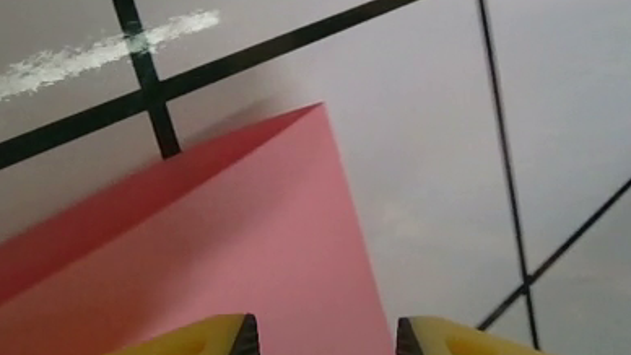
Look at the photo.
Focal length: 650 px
[request] how much further forward from the fingertips to the pink paper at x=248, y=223
Tell me briefly.
[reply] Around 3.0 centimetres to go.
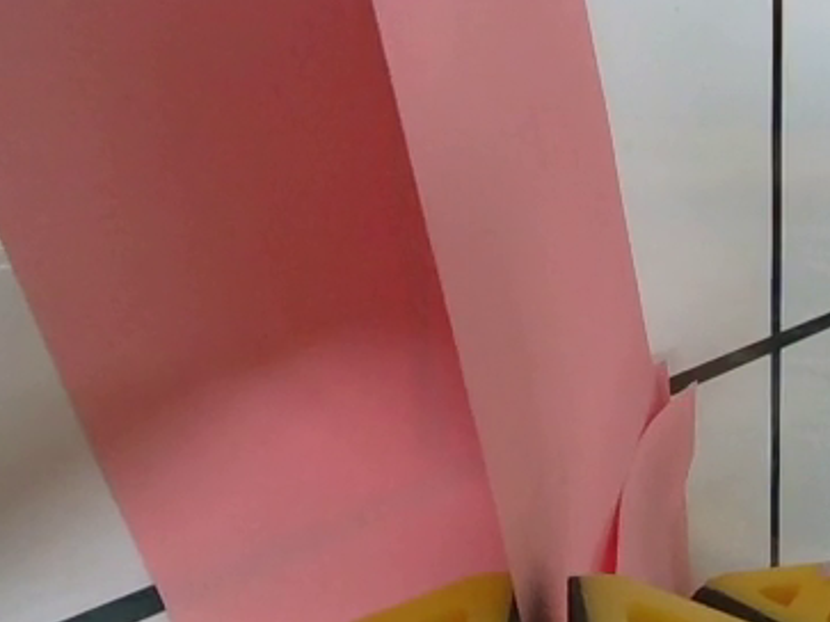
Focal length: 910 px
[request] how much further forward from the fingertips to the paper at x=280, y=117
Tell me briefly.
[reply] Around 4.4 centimetres to go.
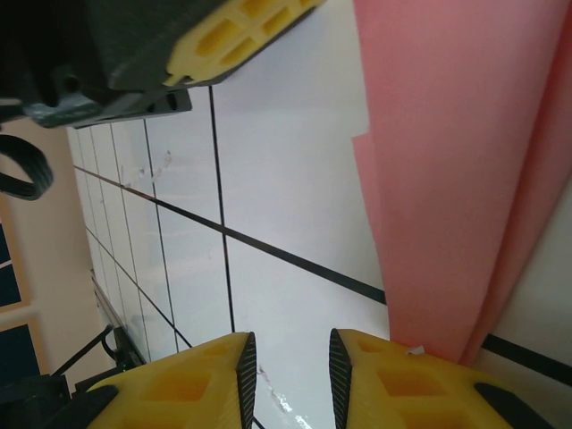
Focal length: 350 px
[request] how much further forward from the fingertips to the pink paper at x=456, y=71
Tell me briefly.
[reply] Around 0.7 centimetres to go.
